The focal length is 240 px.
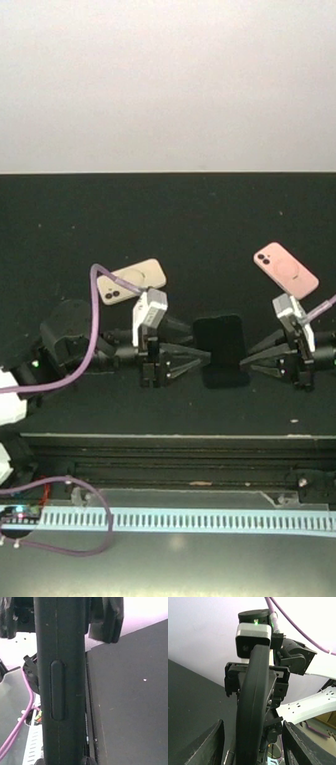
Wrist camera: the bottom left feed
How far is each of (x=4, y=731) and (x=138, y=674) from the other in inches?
13.91

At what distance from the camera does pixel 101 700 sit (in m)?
0.536

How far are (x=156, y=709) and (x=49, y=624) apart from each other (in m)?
0.425

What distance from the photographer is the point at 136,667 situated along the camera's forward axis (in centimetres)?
58.7

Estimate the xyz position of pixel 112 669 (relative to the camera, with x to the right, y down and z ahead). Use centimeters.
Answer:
(7.1, -3.0, 62.1)

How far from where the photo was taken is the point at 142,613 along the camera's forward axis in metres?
0.731

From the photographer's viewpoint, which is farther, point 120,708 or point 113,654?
point 113,654

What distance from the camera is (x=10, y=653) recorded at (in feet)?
2.700

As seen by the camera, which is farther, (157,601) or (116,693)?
(157,601)

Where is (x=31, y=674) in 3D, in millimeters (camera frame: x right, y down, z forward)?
(-103, -13, 463)

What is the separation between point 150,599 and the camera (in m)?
0.709

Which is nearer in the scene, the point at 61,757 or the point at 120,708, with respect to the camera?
the point at 61,757

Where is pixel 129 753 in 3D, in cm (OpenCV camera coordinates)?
(7.5, 11.9, 40.0)

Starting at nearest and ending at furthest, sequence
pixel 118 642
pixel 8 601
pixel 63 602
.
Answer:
pixel 63 602 < pixel 8 601 < pixel 118 642

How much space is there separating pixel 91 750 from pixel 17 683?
40.9cm

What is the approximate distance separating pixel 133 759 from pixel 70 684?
0.355 metres

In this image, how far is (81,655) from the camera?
0.065m

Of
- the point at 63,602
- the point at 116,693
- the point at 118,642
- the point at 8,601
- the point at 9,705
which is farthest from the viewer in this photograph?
the point at 118,642

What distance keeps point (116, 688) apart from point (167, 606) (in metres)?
0.330

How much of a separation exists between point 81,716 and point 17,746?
483 mm

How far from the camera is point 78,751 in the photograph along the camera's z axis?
0.245ft

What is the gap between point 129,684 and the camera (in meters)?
0.543

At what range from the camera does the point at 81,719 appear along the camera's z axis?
71mm
